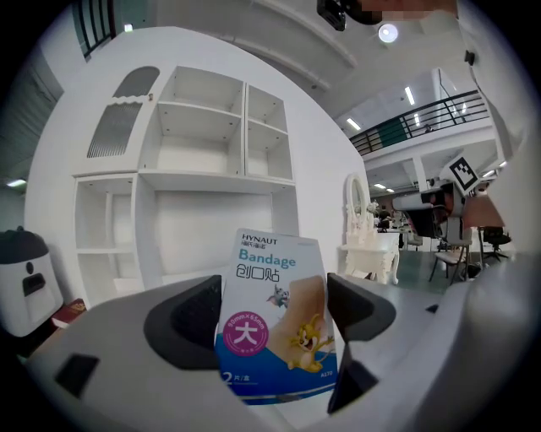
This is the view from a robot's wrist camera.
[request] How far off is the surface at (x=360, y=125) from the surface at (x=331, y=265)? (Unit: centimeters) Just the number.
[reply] 711.2
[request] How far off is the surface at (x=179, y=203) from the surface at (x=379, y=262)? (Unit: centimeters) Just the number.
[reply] 152.8
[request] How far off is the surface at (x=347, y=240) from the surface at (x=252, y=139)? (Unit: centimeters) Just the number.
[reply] 130.5
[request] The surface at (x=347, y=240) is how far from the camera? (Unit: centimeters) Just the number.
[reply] 125.2
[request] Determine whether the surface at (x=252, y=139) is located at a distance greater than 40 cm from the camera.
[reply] yep
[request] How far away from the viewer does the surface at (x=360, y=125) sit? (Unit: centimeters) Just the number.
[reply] 474.1
